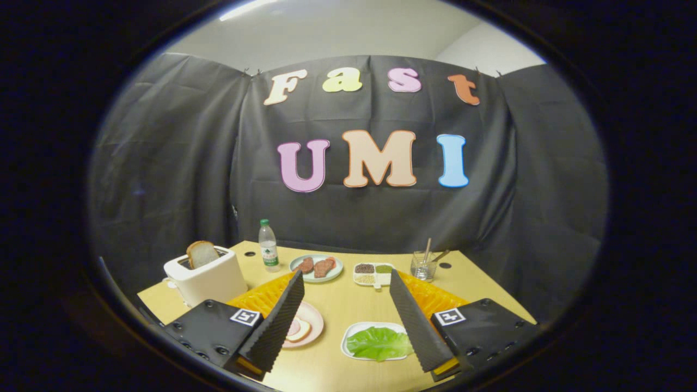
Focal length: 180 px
Find a small white tray. Give the pixel, then the depth in centimetres.
Answer:
(352, 331), 31.0 cm
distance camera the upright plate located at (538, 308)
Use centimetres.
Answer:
Upright plate not found.
Give me the direct distance from the point at (412, 317) to the wooden table located at (349, 305). Use centimetres.
Answer:
43.7 cm.
need distance the point at (360, 74) to the point at (316, 266)
Use centimetres.
Answer:
125.3 cm.
